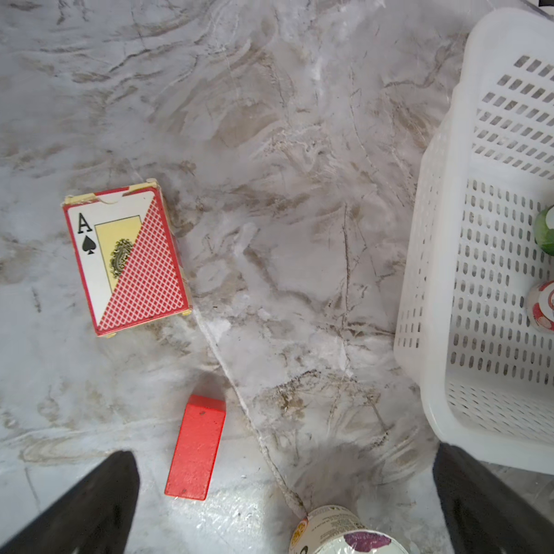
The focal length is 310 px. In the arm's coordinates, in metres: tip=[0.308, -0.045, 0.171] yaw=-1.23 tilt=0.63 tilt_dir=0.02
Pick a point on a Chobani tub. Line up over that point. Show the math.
Chobani tub: at (330, 532)
Where the gripper would land: (243, 380)
Offset right in the image ~ 0.057 m
Offset up in the image ~ -0.090 m
Image right, in the arm's axes = (cos(yaw), sin(yaw)) = (cos(-1.23), sin(-1.23)) = (0.334, -0.942)
Image up, in the arm's axes = (-sin(yaw), cos(yaw)) = (0.942, 0.334)
Move = offset right * image right + offset up * image up = 0.057 * (0.334, -0.942) + (-0.090) * (0.942, 0.334) = (-0.066, -0.084) m
New position = tip + move = (0.308, -0.045) + (-0.066, -0.084) = (0.242, -0.129) m
Distance to move = sqrt((-0.066)**2 + (-0.084)**2) = 0.107 m
Lined up to begin with (within 0.02 m)? 0.107 >= 0.02, so no
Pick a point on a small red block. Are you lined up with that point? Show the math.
Small red block: at (207, 410)
Where the gripper would land: (243, 380)
Offset right in the image ~ -0.027 m
Offset up in the image ~ -0.014 m
Image right, in the arm's axes = (cos(yaw), sin(yaw)) = (cos(-1.23), sin(-1.23)) = (0.334, -0.942)
Image up, in the arm's axes = (-sin(yaw), cos(yaw)) = (0.942, 0.334)
Move = offset right * image right + offset up * image up = -0.027 * (0.334, -0.942) + (-0.014) * (0.942, 0.334) = (-0.022, 0.021) m
New position = tip + move = (0.308, -0.045) + (-0.022, 0.021) = (0.286, -0.024) m
Distance to move = sqrt((-0.022)**2 + 0.021**2) = 0.030 m
Lined up (within 0.02 m)? 0.030 >= 0.02, so no
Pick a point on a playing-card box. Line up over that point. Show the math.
Playing-card box: at (117, 222)
Where the gripper would land: (243, 380)
Offset right in the image ~ -0.092 m
Offset up in the image ~ 0.109 m
Image right, in the arm's axes = (cos(yaw), sin(yaw)) = (cos(-1.23), sin(-1.23)) = (0.334, -0.942)
Image up, in the arm's axes = (-sin(yaw), cos(yaw)) = (0.942, 0.334)
Move = offset right * image right + offset up * image up = -0.092 * (0.334, -0.942) + 0.109 * (0.942, 0.334) = (0.072, 0.123) m
New position = tip + move = (0.308, -0.045) + (0.072, 0.123) = (0.380, 0.078) m
Distance to move = sqrt(0.072**2 + 0.123**2) = 0.143 m
Lined up to begin with (within 0.02 m)? 0.143 >= 0.02, so no
